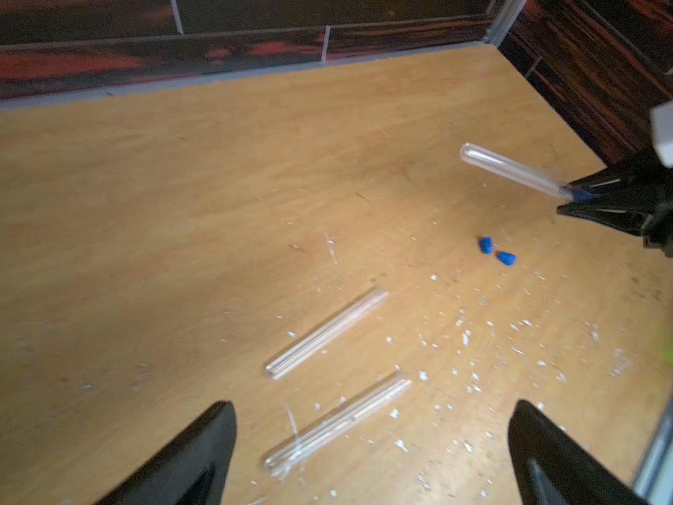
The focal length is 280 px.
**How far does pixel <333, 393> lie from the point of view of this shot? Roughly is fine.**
About 29 cm.

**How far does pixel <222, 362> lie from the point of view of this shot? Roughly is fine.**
About 28 cm.

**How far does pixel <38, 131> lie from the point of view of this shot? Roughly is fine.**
About 35 cm.

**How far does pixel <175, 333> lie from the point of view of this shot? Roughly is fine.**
About 29 cm.

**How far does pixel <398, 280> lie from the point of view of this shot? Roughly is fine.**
About 35 cm.

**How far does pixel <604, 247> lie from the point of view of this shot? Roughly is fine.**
About 46 cm.

